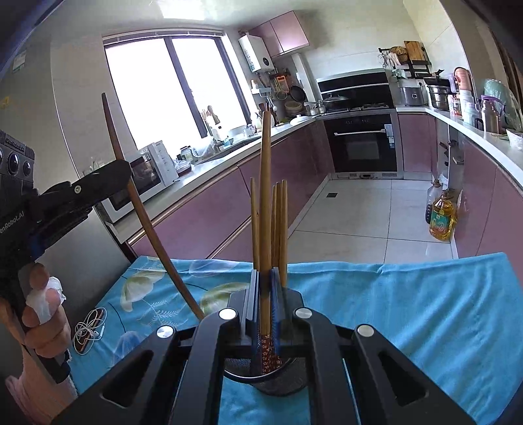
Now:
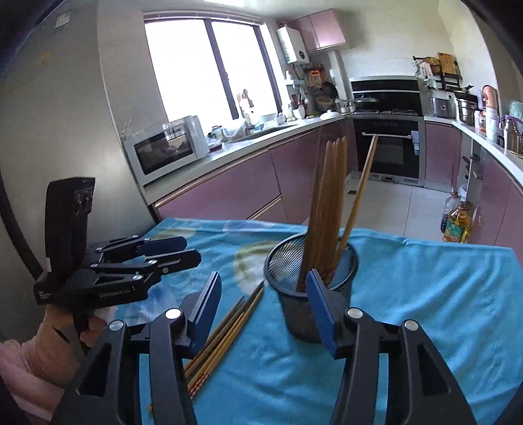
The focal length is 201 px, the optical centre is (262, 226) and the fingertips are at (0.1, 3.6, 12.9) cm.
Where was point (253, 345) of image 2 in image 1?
[222, 399]
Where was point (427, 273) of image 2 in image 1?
[406, 306]
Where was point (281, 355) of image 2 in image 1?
[248, 407]
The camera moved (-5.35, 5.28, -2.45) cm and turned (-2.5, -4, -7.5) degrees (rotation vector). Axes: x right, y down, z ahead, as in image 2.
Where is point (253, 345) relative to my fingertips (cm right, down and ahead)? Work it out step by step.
Match in image 1: (222, 399)
Lens distortion: too large to triangulate
Depth ≈ 21.7 cm
Right of the camera ≈ -1.2 cm
Down from the camera ≈ 14.7 cm
From the fingertips = (right, down, depth) - fingertips = (-1.2, 14.7, 21.7) - (0.1, 3.6, 12.9) = (-1.3, 11.1, 8.8) cm
If I closed now, would that point be between the fingertips? no
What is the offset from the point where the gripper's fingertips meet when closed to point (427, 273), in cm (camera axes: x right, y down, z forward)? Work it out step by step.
Match in image 1: (406, 306)
Lens distortion: too large to triangulate
Depth ≈ 21.5 cm
Right of the camera ≈ 24.2 cm
Down from the camera ≈ 6.9 cm
From the fingertips = (right, down, depth) - fingertips = (24.2, 6.9, 21.5) - (0.1, 3.6, 12.9) = (24.1, 3.3, 8.6) cm
If I closed now, would that point be between the fingertips? no
